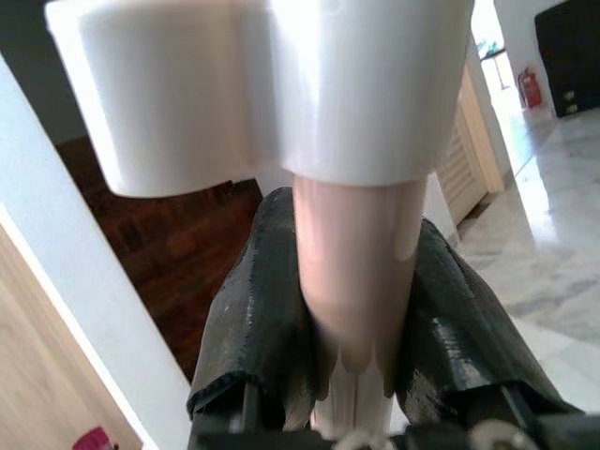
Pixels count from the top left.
> Which one is farther, camera-wise: the spot at pixel (118, 279) or the spot at pixel (19, 343)?
The spot at pixel (19, 343).
> Say the depth of the spot at pixel (16, 151).
Its depth is about 82.0cm.
> Need to know how much deeper the spot at pixel (27, 349) is than the spot at pixel (144, 407).
20.8cm more distance.
> What's the distance to the spot at pixel (378, 166) from the camera position?
Somewhere near 6.5cm.
> The spot at pixel (13, 275) is how far from the camera?
Roughly 112.9cm from the viewpoint.
> For the log: distance between the spot at pixel (378, 166) and the spot at pixel (118, 279)?
Estimated: 97.9cm.
